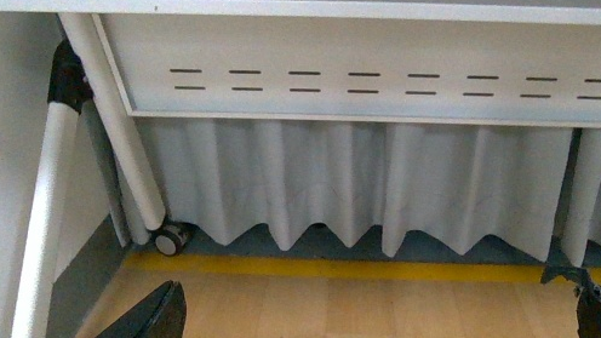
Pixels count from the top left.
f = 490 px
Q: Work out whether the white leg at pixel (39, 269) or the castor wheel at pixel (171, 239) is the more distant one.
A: The castor wheel.
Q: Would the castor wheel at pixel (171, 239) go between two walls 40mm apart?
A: No.
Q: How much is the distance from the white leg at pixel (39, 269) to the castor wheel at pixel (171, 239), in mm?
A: 321mm.
